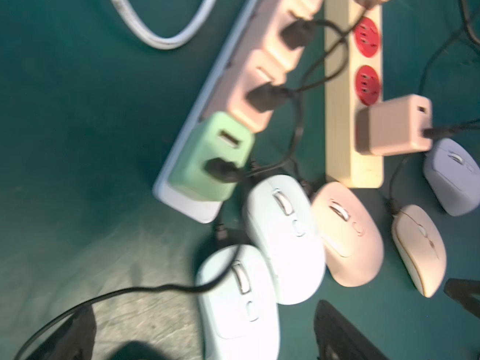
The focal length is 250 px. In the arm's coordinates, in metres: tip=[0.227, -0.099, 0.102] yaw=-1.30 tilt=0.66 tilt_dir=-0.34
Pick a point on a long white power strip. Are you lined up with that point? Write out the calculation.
Long white power strip: pixel (202, 211)
Going straight down, the gripper lands at: (152, 247)
Gap right in the image: about 0.028 m
Gap up in the image: about 0.025 m
Image right, in the arm's axes = (cos(yaw), sin(yaw)) = (cos(-1.30), sin(-1.30)) = (0.267, -0.964)
Image up, in the arm's axes = (-sin(yaw), cos(yaw)) = (0.964, 0.267)
Move = gap right * image right + gap up * image up = 0.028 * (0.267, -0.964) + 0.025 * (0.964, 0.267) = (0.032, -0.020) m
New position = tip + move = (0.227, -0.099) + (0.032, -0.020) = (0.259, -0.119) m
Distance to move = sqrt(0.032^2 + (-0.020)^2) = 0.038 m
Lined up (within 0.02 m)? 0.038 >= 0.02, so no
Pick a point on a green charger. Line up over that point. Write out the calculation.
Green charger: pixel (219, 138)
Going straight down, the gripper lands at: (152, 247)
Gap right in the image: about 0.018 m
Gap up in the image: about 0.065 m
Image right, in the arm's axes = (cos(yaw), sin(yaw)) = (cos(-1.30), sin(-1.30)) = (0.267, -0.964)
Image up, in the arm's axes = (-sin(yaw), cos(yaw)) = (0.964, 0.267)
Move = gap right * image right + gap up * image up = 0.018 * (0.267, -0.964) + 0.065 * (0.964, 0.267) = (0.067, 0.000) m
New position = tip + move = (0.227, -0.099) + (0.067, 0.000) = (0.294, -0.099) m
Distance to move = sqrt(0.067^2 + 0.000^2) = 0.067 m
Lined up before moving (within 0.02 m)? 0.067 >= 0.02, so no
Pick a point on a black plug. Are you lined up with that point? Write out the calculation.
Black plug: pixel (268, 97)
Going straight down, the gripper lands at: (152, 247)
Gap right in the image: about 0.038 m
Gap up in the image: about 0.083 m
Image right, in the arm's axes = (cos(yaw), sin(yaw)) = (cos(-1.30), sin(-1.30)) = (0.267, -0.964)
Image up, in the arm's axes = (-sin(yaw), cos(yaw)) = (0.964, 0.267)
Move = gap right * image right + gap up * image up = 0.038 * (0.267, -0.964) + 0.083 * (0.964, 0.267) = (0.090, -0.014) m
New position = tip + move = (0.227, -0.099) + (0.090, -0.014) = (0.317, -0.113) m
Distance to move = sqrt(0.090^2 + (-0.014)^2) = 0.091 m
Lined up (within 0.02 m)? 0.091 >= 0.02, so no
